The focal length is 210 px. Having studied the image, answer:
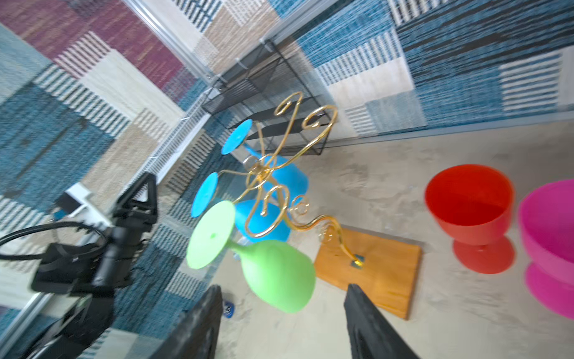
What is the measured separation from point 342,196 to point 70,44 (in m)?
0.867

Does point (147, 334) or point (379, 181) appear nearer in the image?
point (379, 181)

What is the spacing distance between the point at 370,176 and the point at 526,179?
28.0cm

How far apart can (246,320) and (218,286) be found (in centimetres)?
59.5

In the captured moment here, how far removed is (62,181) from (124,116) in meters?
0.237

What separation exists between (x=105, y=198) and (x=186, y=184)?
0.795 feet

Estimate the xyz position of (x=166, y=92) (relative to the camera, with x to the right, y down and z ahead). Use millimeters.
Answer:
(-431, -291, 748)

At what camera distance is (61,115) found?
22.77 inches

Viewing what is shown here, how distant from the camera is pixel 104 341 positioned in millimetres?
662

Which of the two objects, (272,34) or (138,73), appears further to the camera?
(138,73)

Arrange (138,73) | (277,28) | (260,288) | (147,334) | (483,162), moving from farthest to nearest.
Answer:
(147,334) → (138,73) → (277,28) → (483,162) → (260,288)

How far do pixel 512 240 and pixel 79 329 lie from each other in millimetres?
723

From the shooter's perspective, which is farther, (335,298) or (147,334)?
(147,334)

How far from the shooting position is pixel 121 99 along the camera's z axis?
664 millimetres

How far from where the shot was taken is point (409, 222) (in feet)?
1.474

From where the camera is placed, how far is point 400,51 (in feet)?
1.509

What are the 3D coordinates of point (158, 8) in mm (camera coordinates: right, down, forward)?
(-408, -504, 659)

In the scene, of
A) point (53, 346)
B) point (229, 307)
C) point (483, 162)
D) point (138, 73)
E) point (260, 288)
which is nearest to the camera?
point (260, 288)

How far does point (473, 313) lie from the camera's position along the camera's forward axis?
32.3 centimetres

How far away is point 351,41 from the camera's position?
19.23 inches

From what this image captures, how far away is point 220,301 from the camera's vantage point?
0.089 metres

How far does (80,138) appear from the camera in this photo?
0.605 m

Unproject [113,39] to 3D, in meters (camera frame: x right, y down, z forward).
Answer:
(-0.540, -0.406, 0.645)
